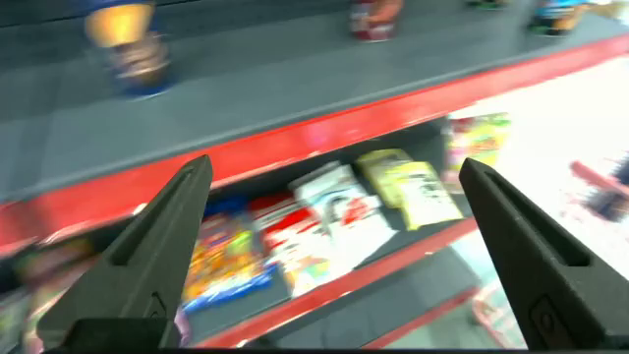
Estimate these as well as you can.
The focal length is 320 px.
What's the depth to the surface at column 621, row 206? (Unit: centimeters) about 60.8 cm
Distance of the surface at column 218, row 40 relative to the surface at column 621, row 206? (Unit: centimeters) about 79.5 cm
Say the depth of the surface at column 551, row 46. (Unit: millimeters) about 451 mm
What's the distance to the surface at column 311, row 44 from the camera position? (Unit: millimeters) about 484 mm
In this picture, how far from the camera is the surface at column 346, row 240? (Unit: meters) about 0.685 m
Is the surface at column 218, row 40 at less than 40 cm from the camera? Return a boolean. false
